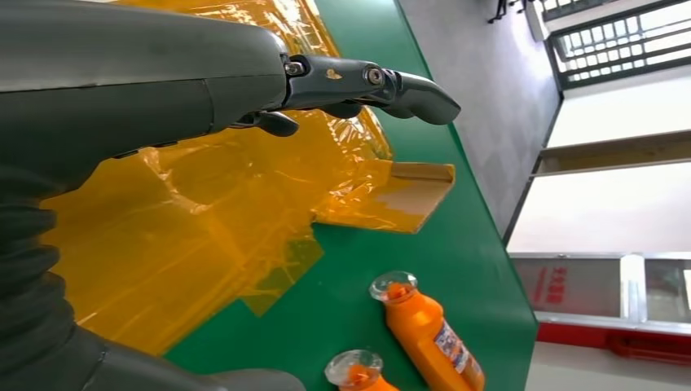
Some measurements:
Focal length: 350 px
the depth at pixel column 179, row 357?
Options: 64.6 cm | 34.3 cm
34.3 cm
